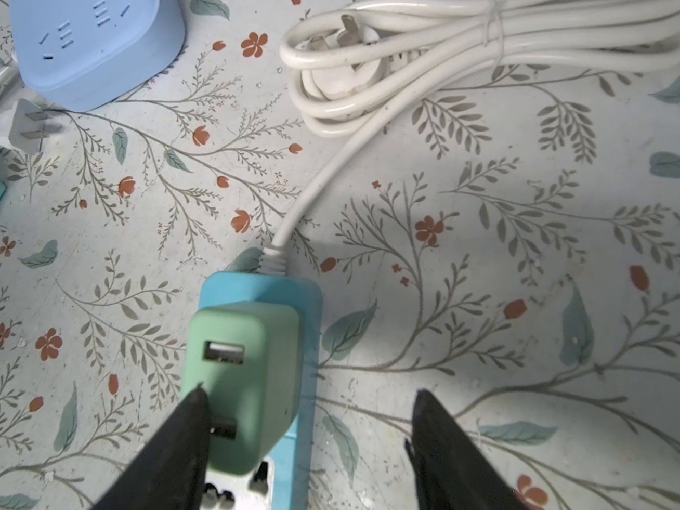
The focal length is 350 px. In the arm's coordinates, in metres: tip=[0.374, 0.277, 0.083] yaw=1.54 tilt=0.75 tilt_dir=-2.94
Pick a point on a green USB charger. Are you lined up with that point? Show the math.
Green USB charger: at (245, 337)
Where the gripper would land if lowered vertically: (340, 366)
Offset right in the picture: about -0.018 m
Offset up in the picture: about 0.017 m
Picture right, in the arm's axes = (cos(yaw), sin(yaw)) = (cos(1.54), sin(1.54)) = (0.031, 1.000)
Picture up, in the arm's axes = (-sin(yaw), cos(yaw)) = (-1.000, 0.031)
Move = offset right * picture right + offset up * picture up = -0.018 * (0.031, 1.000) + 0.017 * (-1.000, 0.031) = (-0.018, -0.017) m
New position = tip + move = (0.374, 0.277) + (-0.018, -0.017) = (0.356, 0.260) m
Length of the move = sqrt((-0.018)^2 + (-0.017)^2) = 0.025 m
Lined up (within 0.02 m)? 0.025 >= 0.02, so no
